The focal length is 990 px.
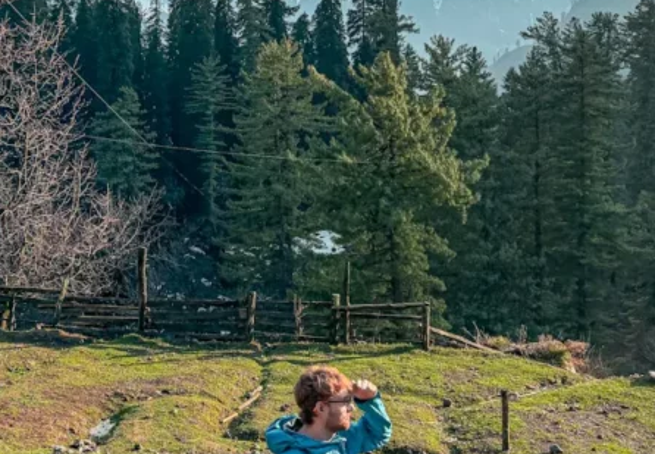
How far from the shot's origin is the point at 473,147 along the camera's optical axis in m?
48.7

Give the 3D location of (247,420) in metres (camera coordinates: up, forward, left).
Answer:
(-3.64, 18.83, 1.53)

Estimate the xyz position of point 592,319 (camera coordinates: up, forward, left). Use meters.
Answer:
(-3.99, 46.37, -11.44)

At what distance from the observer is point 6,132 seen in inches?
1195

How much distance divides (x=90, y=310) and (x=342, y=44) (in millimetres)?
50255

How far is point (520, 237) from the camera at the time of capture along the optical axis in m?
46.8

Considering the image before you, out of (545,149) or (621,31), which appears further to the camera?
(621,31)

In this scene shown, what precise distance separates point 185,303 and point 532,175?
2442 cm

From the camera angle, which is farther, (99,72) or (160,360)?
(99,72)

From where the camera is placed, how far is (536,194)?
46.7 meters

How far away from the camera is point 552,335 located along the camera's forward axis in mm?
44430

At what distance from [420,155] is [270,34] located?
3655 cm

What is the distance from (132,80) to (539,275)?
4086cm

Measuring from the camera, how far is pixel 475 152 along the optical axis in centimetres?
4861

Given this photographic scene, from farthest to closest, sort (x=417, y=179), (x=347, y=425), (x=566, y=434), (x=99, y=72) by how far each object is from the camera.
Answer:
(x=99, y=72), (x=417, y=179), (x=566, y=434), (x=347, y=425)

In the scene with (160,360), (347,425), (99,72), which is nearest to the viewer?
(347,425)

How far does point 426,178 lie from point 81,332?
16.4 m

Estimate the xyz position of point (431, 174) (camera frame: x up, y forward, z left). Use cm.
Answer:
(201, 3792, -376)

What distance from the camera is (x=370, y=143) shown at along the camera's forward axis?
39.0 meters

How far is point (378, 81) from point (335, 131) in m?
13.3

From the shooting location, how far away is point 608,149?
153ft

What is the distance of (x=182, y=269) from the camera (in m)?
63.1

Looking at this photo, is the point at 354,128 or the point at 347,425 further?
the point at 354,128
